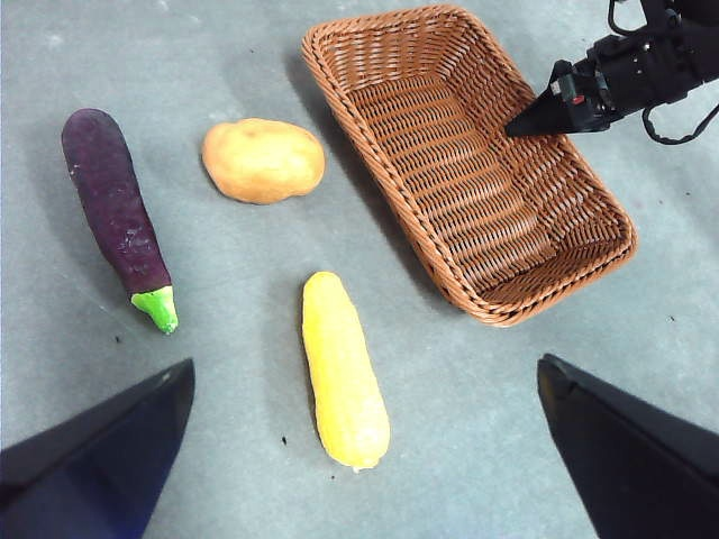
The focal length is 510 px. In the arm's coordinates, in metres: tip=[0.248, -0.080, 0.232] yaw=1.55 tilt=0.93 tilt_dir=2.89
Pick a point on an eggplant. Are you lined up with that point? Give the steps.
Eggplant: pixel (96, 151)
Going straight down, the gripper lands at: (264, 493)
Error right in the image ~ -0.139 m
Error up in the image ~ 0.204 m
Image right, in the arm's axes = (cos(yaw), sin(yaw)) = (cos(1.55), sin(1.55)) = (0.021, 1.000)
Image up, in the arm's axes = (-sin(yaw), cos(yaw)) = (-1.000, 0.021)
Move = error right * image right + error up * image up = -0.139 * (0.021, 1.000) + 0.204 * (-1.000, 0.021) = (-0.207, -0.135) m
Target = tip + move = (0.248, -0.080) + (-0.207, -0.135) = (0.041, -0.215) m
Distance to move = sqrt((-0.207)**2 + (-0.135)**2) = 0.247 m
Lined up (within 0.02 m)? 0.247 >= 0.02, so no
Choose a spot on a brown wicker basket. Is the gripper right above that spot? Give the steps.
Brown wicker basket: pixel (510, 221)
Going straight down, the gripper lands at: (264, 493)
Error right in the image ~ 0.202 m
Error up in the image ~ 0.239 m
Image right, in the arm's axes = (cos(yaw), sin(yaw)) = (cos(1.55), sin(1.55)) = (0.021, 1.000)
Image up, in the arm's axes = (-sin(yaw), cos(yaw)) = (-1.000, 0.021)
Move = error right * image right + error up * image up = 0.202 * (0.021, 1.000) + 0.239 * (-1.000, 0.021) = (-0.235, 0.207) m
Target = tip + move = (0.248, -0.080) + (-0.235, 0.207) = (0.013, 0.127) m
Distance to move = sqrt((-0.235)**2 + 0.207**2) = 0.313 m
Lined up (within 0.02 m)? 0.313 >= 0.02, so no
